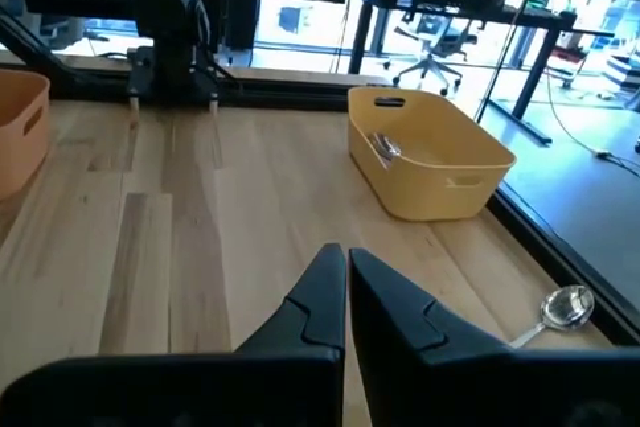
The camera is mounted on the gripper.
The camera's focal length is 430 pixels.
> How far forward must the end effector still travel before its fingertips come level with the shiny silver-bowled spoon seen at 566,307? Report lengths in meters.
The shiny silver-bowled spoon seen at 566,307 is 0.218 meters ahead.
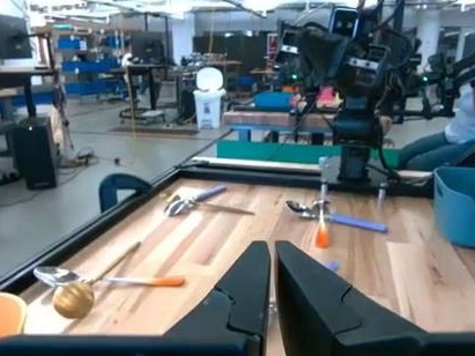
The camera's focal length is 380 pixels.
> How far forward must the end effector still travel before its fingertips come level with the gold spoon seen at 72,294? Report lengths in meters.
The gold spoon seen at 72,294 is 0.230 meters ahead.
